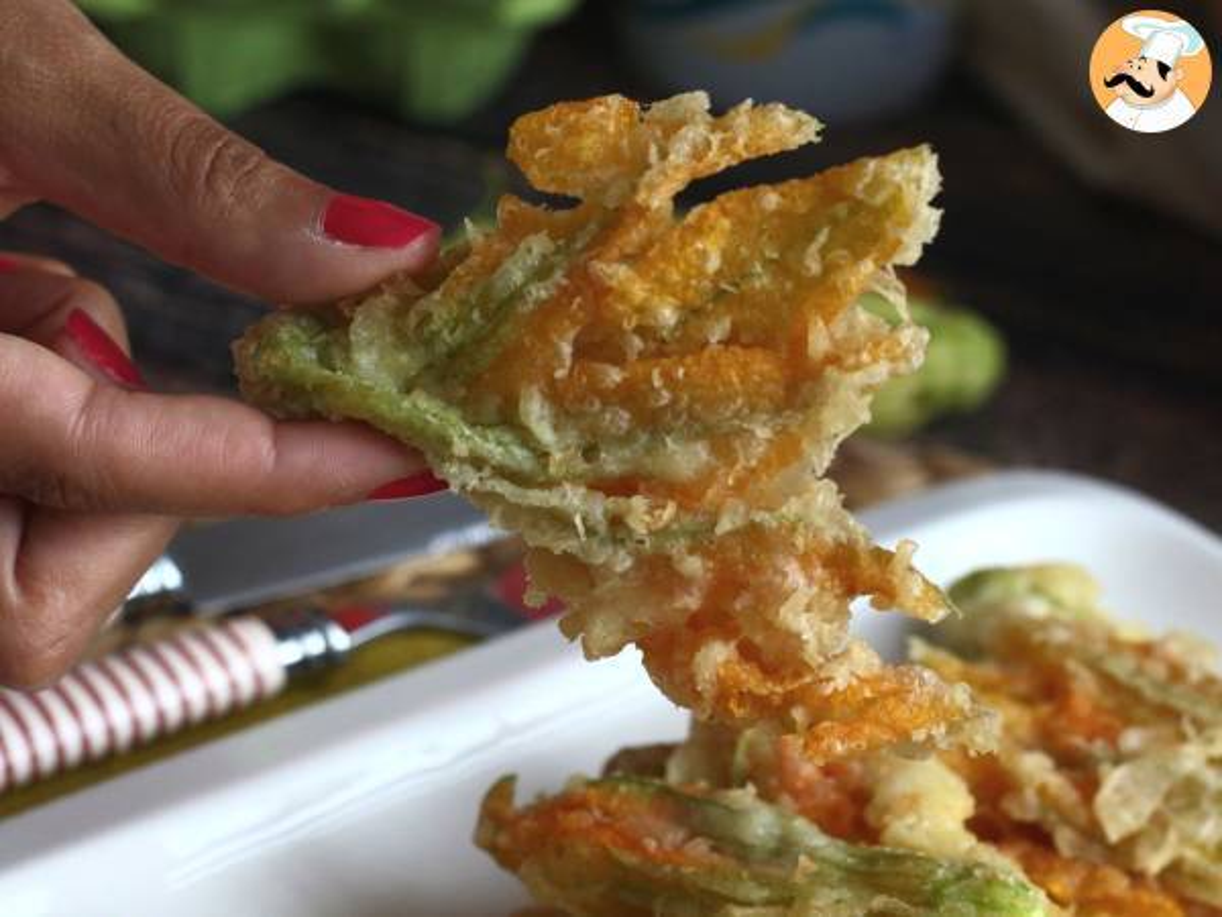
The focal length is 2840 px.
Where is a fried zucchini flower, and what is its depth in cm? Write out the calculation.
Pixel: (664, 406)
Opposite edges: (500, 204), (982, 742)
Apparent size = sqrt((982 - 500)^2 + (742 - 204)^2) = 722 px
Physical size: about 9.5 cm
Distance = focal length * physical size / apparent size = 2840 * 9.5 / 722 = 37.4 cm
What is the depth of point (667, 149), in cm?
36.6
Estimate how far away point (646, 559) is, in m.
0.377
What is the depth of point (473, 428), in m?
0.376
